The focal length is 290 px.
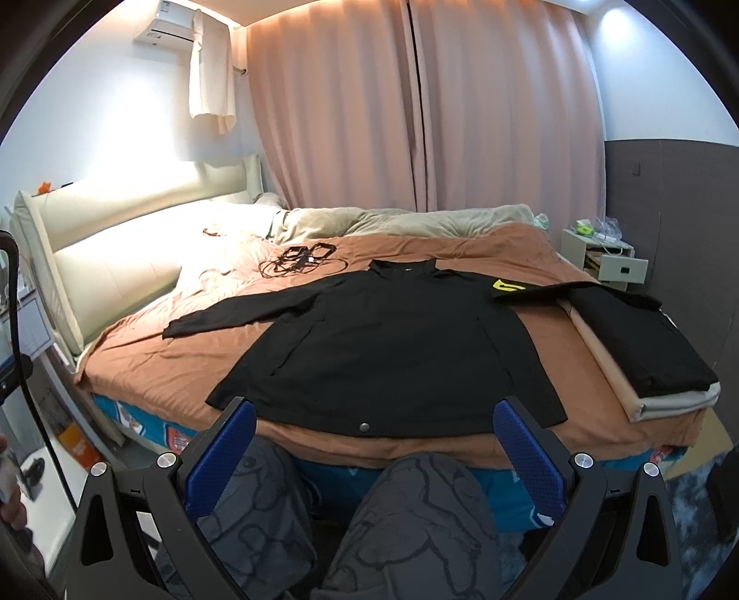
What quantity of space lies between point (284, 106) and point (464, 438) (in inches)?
87.71

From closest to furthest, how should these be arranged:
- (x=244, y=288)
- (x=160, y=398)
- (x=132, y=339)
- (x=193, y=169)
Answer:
(x=160, y=398) < (x=132, y=339) < (x=244, y=288) < (x=193, y=169)

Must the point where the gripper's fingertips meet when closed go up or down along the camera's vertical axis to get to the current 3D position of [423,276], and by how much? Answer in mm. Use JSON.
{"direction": "up", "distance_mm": 164}

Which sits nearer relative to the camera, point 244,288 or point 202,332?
point 202,332

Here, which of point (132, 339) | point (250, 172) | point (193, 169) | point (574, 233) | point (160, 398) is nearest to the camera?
point (160, 398)

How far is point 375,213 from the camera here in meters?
1.541

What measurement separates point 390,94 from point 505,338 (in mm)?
1776

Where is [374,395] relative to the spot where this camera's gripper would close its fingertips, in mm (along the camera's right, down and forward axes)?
(3, 90, 321)

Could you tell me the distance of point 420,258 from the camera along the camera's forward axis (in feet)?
3.583

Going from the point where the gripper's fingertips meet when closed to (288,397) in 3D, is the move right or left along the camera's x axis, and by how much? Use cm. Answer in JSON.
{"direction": "left", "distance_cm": 14.2}

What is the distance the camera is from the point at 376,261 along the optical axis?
102.9 cm

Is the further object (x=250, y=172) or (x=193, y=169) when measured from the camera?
(x=250, y=172)

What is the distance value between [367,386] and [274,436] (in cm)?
17.5

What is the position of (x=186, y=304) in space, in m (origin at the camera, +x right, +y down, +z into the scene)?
(-0.725, -0.049, 0.954)

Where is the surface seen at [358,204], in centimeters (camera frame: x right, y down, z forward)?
(-9.4, -78.6, 190.3)

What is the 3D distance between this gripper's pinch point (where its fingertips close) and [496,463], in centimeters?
30.0

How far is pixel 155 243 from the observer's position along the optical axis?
1023 mm

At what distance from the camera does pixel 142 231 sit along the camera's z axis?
960mm

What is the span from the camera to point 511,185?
5.335 feet

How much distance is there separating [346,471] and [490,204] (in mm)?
1870

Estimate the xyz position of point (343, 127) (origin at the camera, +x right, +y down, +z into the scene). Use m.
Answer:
(-0.195, -1.292, 1.638)

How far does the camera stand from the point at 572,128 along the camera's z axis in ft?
4.232

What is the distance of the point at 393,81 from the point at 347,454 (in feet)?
6.658

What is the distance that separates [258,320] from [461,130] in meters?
1.701

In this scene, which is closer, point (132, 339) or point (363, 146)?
point (132, 339)

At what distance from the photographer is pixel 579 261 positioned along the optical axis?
1396mm

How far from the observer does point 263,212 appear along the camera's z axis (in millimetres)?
1496
